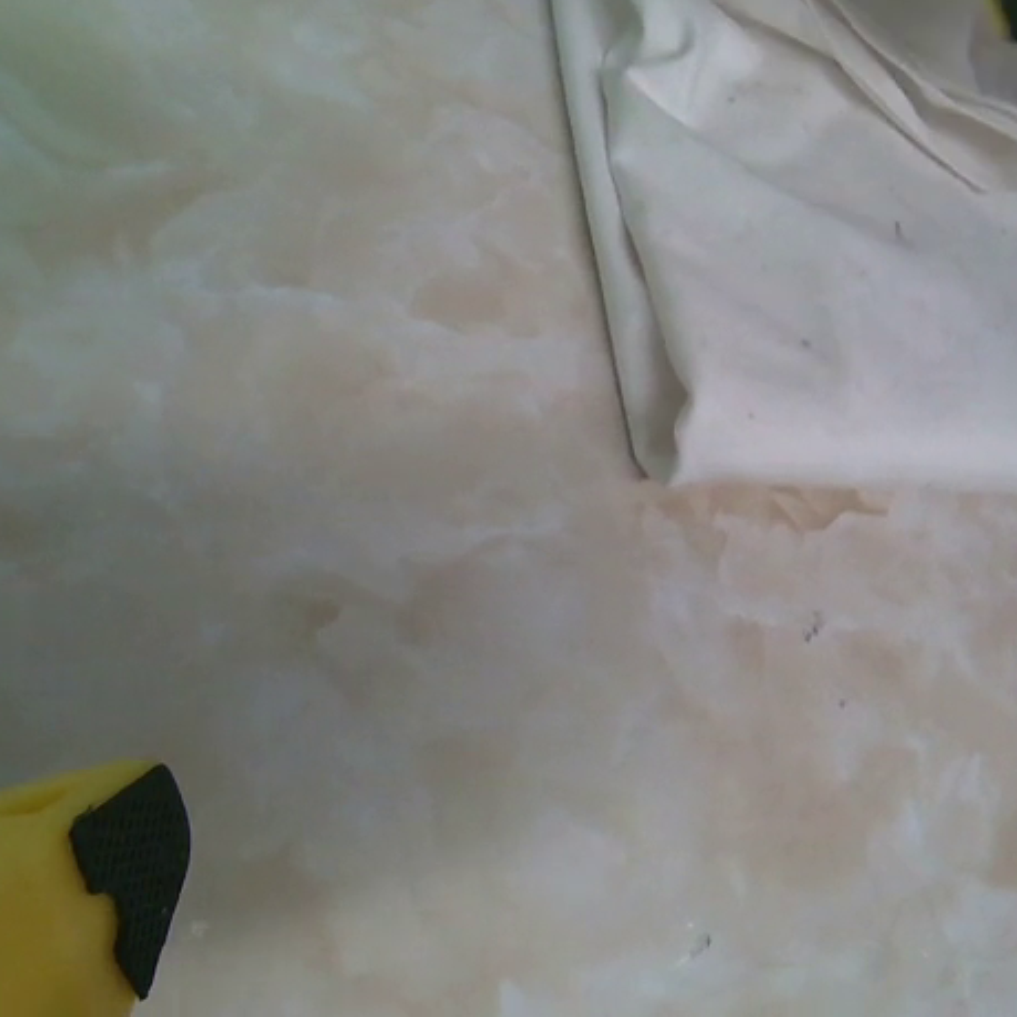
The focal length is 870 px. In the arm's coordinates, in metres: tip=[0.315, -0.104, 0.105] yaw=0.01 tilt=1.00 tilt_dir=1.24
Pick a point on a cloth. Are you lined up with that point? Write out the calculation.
Cloth: at (845, 308)
Going straight down, the gripper lands at: (393, 858)
Gap right in the picture ≈ 0.109 m
Gap up in the picture ≈ 0.152 m
Picture right, in the arm's axes = (cos(yaw), sin(yaw)) = (cos(0.01), sin(0.01)) = (1.000, 0.010)
Picture up, in the arm's axes = (-sin(yaw), cos(yaw)) = (-0.010, 1.000)
Move = gap right × picture right + gap up × picture up = 0.109 × (1.000, 0.010) + 0.152 × (-0.010, 1.000) = (0.107, 0.153) m
Goal = tip + move = (0.315, -0.104) + (0.107, 0.153) = (0.422, 0.049) m
Length of the move = √(0.107² + 0.153²) = 0.187 m
Lined up (within 0.02 m)? 0.187 ≥ 0.02, so no
